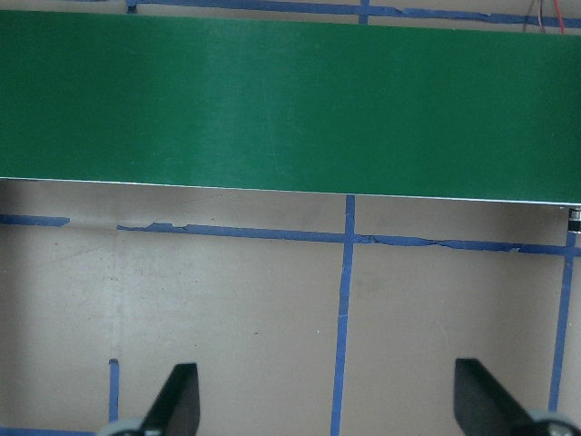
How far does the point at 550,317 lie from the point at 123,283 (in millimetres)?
466

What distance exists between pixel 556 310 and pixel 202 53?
448 millimetres

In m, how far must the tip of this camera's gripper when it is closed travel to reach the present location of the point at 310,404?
0.342

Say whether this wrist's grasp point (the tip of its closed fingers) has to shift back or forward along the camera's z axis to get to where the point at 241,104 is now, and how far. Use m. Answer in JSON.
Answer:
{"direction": "forward", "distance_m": 0.219}

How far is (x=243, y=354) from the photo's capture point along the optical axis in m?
0.464

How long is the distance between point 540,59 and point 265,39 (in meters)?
0.243

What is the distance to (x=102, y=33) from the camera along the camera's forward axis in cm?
37.8

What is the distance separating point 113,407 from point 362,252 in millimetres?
326

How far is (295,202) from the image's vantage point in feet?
1.478

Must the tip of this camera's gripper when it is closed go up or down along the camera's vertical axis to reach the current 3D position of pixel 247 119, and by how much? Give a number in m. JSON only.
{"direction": "up", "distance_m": 0.146}

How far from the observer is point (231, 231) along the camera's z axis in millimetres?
454

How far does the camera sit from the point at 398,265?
17.88 inches

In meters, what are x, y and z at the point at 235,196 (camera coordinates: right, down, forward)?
(-0.061, -0.023, 0.451)

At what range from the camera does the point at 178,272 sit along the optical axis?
458 millimetres

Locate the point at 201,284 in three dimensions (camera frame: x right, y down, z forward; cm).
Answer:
(-9.9, 7.2, 45.9)

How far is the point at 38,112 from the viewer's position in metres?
0.380

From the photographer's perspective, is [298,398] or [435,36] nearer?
[435,36]

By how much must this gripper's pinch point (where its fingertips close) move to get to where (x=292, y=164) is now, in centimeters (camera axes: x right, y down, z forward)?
(-1.1, -10.5, 21.9)

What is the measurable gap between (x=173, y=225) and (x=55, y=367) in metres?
0.208

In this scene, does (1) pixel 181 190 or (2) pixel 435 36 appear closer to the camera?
(2) pixel 435 36

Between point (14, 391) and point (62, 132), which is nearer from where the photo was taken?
point (62, 132)

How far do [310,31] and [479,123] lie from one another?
17.1 cm

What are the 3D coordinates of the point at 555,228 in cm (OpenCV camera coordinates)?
(28.0, 1.1, 44.9)

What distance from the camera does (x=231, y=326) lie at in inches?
18.19

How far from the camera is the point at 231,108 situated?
379mm
